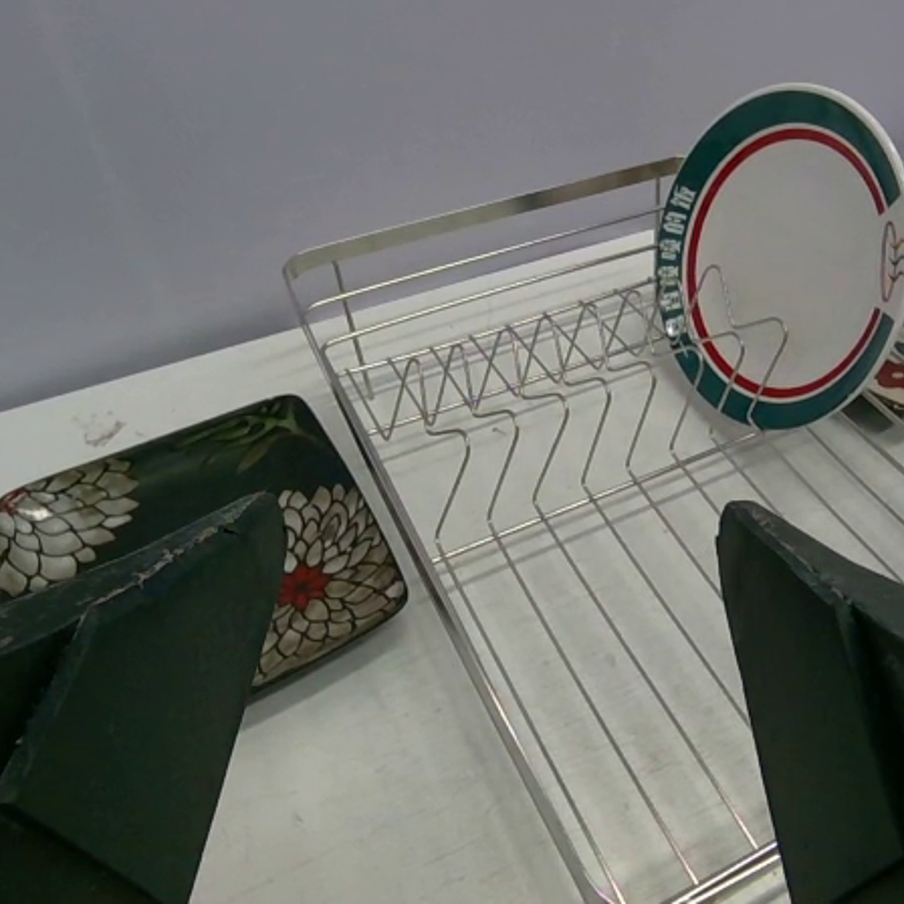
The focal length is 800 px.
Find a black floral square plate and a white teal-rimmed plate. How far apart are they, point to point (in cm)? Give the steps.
Black floral square plate: at (89, 515), depth ≈ 46.5 cm
White teal-rimmed plate: at (785, 229), depth ≈ 47.0 cm
Difference across the image ≈ 44.6 cm
Depth difference = 47.0 - 46.5 = 0.5 cm
Distance = √(difference across the image² + depth difference²) = √(44.6² + 0.5²) = 44.6 cm
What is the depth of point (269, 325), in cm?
61.3
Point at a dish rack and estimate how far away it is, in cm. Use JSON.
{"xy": [555, 475], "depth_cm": 50.5}
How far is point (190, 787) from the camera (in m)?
0.111
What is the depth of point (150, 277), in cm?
54.4
